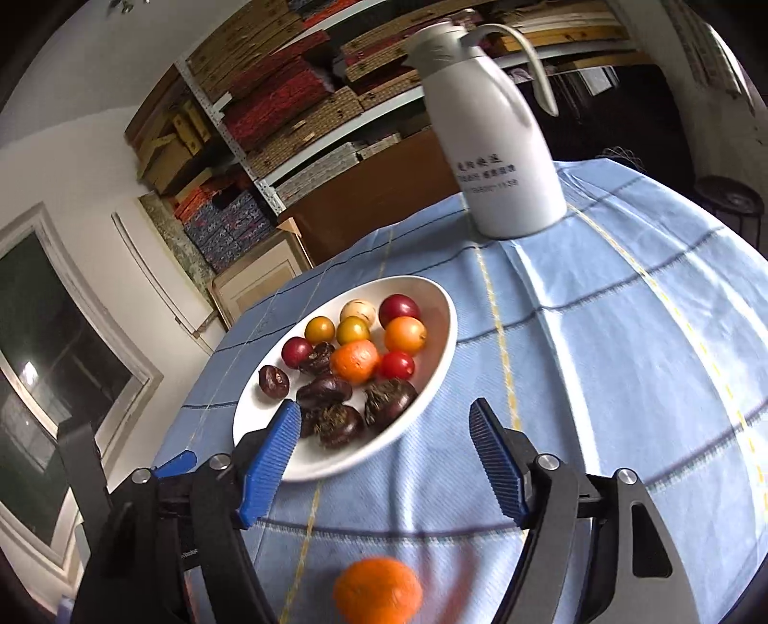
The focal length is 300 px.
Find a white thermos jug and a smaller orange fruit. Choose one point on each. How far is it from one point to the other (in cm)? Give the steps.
White thermos jug: at (486, 128), depth: about 26.6 cm
Smaller orange fruit: at (355, 360), depth: about 24.7 cm
Difference across the image: about 28.9 cm
Depth difference = 26.6 - 24.7 = 1.9 cm
Straight-line distance = sqrt(difference across the image^2 + depth difference^2) = sqrt(28.9^2 + 1.9^2) = 29.0 cm
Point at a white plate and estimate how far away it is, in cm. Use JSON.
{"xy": [310, 462], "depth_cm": 22.4}
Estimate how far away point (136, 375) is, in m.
1.02
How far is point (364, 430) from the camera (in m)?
0.22
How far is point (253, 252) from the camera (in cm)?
124.6
